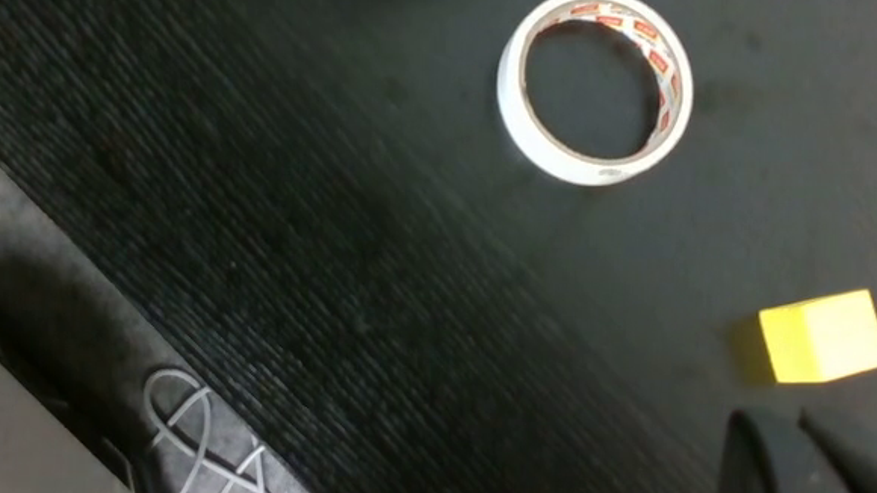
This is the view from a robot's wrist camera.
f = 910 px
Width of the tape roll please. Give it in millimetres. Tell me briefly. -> 95 mm or so.
